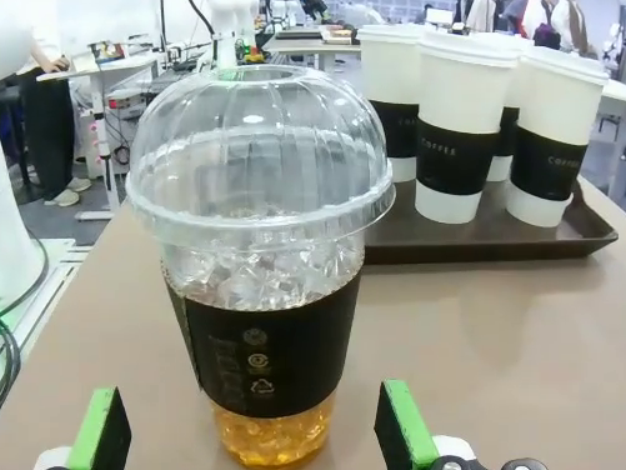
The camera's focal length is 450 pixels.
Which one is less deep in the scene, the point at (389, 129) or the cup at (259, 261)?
The cup at (259, 261).

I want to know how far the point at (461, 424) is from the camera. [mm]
226 mm.

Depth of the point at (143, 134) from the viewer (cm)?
13.2 cm.

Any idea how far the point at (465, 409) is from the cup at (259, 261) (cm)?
17.6 cm.

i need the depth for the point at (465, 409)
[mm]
236 mm.

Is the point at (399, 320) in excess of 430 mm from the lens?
No.

